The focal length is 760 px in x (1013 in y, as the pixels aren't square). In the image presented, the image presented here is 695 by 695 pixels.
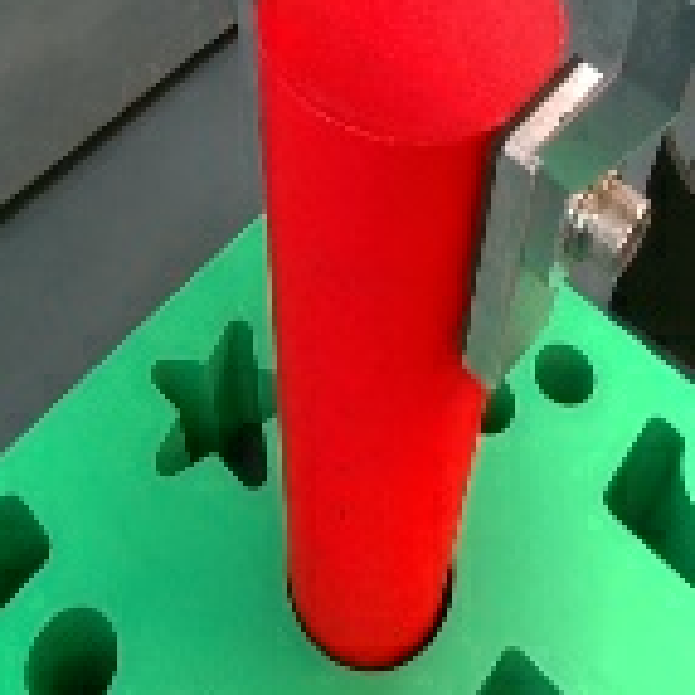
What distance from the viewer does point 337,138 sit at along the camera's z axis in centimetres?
10.8

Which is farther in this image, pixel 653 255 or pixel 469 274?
pixel 653 255

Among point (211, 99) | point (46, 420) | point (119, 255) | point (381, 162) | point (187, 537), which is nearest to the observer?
point (381, 162)

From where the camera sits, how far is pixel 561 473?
25.2 cm

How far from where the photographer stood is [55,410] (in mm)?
261

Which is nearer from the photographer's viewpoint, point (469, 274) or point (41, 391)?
point (469, 274)

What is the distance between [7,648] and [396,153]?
0.178m

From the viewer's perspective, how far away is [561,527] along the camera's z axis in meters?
0.242

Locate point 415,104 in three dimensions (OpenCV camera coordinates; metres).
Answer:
(0.010, -0.026, 0.109)

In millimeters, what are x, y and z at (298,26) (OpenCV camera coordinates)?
(-7, -37, 117)

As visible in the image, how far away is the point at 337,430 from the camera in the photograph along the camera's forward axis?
0.488 ft

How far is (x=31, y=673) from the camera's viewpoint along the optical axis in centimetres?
22.0

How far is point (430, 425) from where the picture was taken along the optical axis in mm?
147

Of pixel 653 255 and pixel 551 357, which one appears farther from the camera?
pixel 653 255

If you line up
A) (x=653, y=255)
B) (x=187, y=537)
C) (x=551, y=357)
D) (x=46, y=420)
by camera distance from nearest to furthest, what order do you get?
(x=187, y=537)
(x=46, y=420)
(x=551, y=357)
(x=653, y=255)

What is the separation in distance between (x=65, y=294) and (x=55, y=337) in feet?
0.070

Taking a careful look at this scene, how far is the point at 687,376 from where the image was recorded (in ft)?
1.103

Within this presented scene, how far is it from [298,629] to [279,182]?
0.130 meters

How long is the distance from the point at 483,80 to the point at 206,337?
0.182m

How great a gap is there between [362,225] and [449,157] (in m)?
0.016

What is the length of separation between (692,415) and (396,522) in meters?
0.147

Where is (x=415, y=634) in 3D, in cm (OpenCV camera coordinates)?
(1.9, 6.1, 21.4)

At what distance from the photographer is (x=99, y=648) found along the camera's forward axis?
240 millimetres
